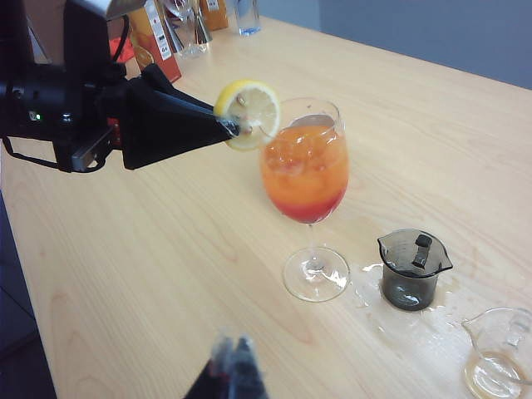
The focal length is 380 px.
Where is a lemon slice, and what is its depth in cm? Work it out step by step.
Position in the image: (246, 101)
Endpoints: (235, 81), (262, 143)
Size in the image = sqrt((262 - 235)^2 + (143 - 81)^2) = 68 px
True size: about 5.0 cm
Distance = focal length * true size / size in the image = 380 * 5.0 / 68 = 27.9 cm
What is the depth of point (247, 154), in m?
0.621
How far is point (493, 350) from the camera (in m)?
0.334
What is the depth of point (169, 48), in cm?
83.8
